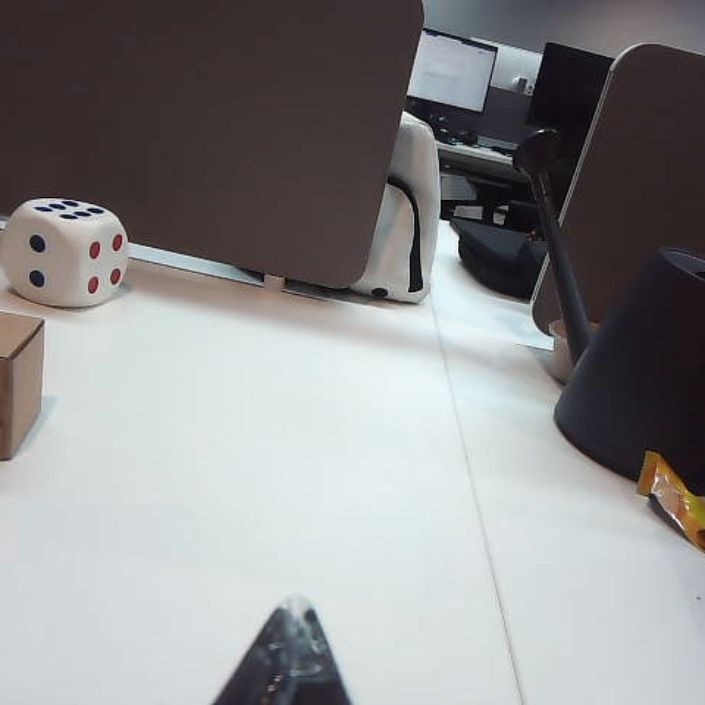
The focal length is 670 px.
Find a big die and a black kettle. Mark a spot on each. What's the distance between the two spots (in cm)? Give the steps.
Big die: at (62, 253), depth ≈ 58.4 cm
Black kettle: at (660, 381), depth ≈ 53.1 cm
Offset in the image plane ≈ 50.8 cm
Depth offset = 58.4 − 53.1 = 5.3 cm
Distance = √(offset in the image plane² + depth offset²) = √(50.8² + 5.3²) = 51.1 cm
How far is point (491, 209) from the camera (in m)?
3.667
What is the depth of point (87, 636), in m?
0.296
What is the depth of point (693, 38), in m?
4.062
